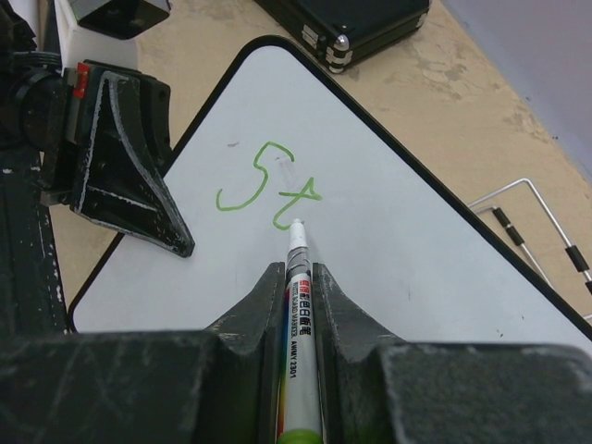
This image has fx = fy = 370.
Query: Which is the far one, the spot at x=329, y=316 or the spot at x=78, y=315?
Result: The spot at x=78, y=315
Query: I'd like to know the distance between the spot at x=78, y=315 and the spot at x=329, y=316. Round it.
Result: 29 cm
Query: Tell me how far into the scene the spot at x=290, y=403 sits, measured from the camera. Round it.
Result: 9 cm
Query: I need to know if the spot at x=524, y=393 is closer than 2 cm to the camera.
Result: Nope
Query: What's the range from the camera to the spot at x=526, y=386? Round it.
Result: 3 cm
Query: Find which of the spot at x=100, y=152 and the spot at x=555, y=48 lies farther from the camera.
Result: The spot at x=555, y=48
